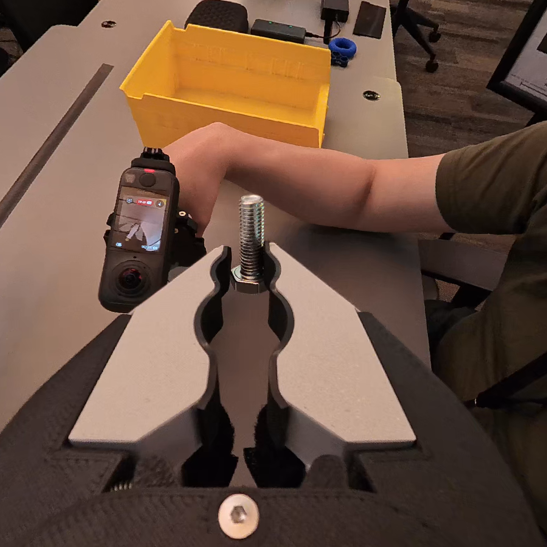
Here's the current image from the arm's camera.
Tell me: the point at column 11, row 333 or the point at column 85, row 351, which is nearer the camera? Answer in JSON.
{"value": "point at column 85, row 351"}
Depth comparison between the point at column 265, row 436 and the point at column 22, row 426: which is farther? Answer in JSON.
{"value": "point at column 265, row 436"}
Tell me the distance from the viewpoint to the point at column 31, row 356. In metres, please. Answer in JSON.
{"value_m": 0.357}
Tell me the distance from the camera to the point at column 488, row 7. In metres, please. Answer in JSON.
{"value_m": 2.800}
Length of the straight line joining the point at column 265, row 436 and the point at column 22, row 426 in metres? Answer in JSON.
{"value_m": 0.323}
